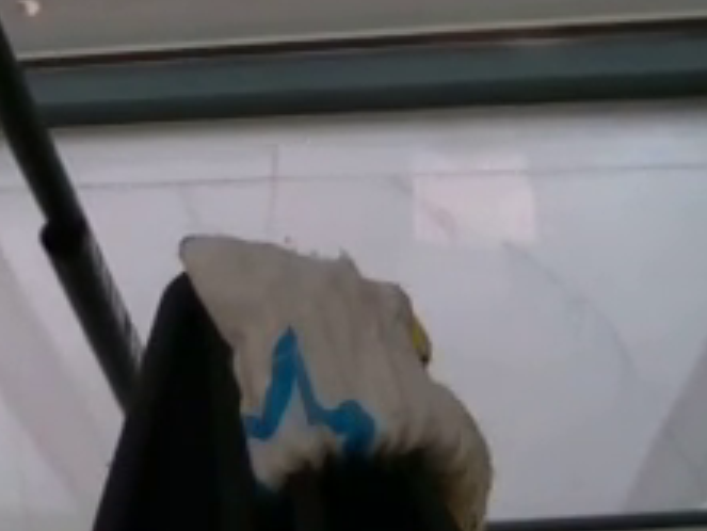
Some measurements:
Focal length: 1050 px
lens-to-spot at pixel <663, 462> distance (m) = 1.44
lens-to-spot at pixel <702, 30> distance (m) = 1.68
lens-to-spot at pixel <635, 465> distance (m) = 1.45
